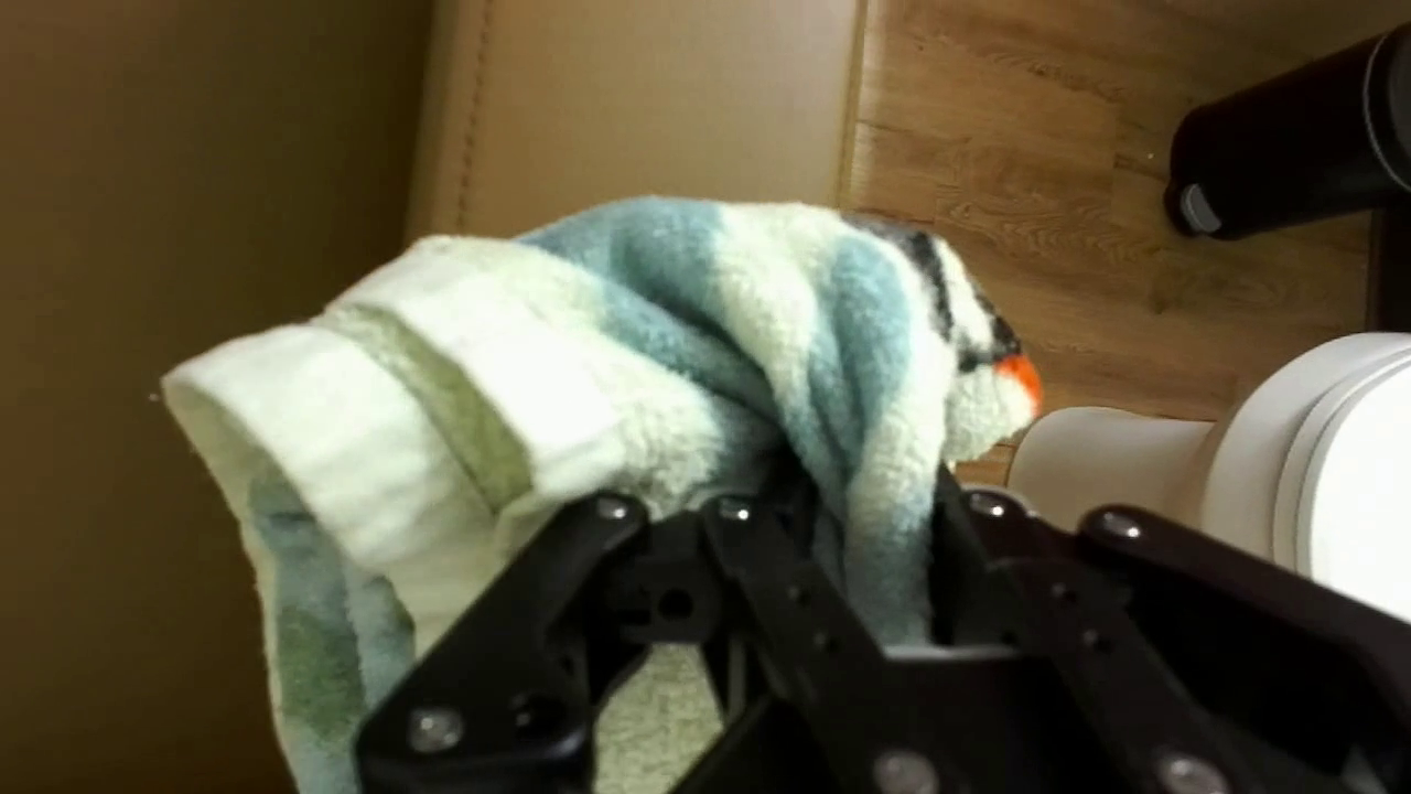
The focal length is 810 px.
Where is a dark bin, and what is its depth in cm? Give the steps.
Position in the image: (1289, 138)
Edges: (1278, 76), (1310, 221)
Span in pixels = √((1310 − 1278)² + (221 − 76)²) = 148 px
Actual span ≈ 19.2 cm
Distance from the camera = focal length × actual span ÷ span in pixels = 810 × 19.2 ÷ 148 = 105.1 cm
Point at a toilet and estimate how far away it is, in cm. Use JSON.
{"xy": [1356, 475], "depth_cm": 62.3}
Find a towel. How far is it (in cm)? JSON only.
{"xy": [660, 265], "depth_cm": 14.7}
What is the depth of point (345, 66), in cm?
37.4
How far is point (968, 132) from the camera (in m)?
1.040
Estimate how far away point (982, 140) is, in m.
1.048
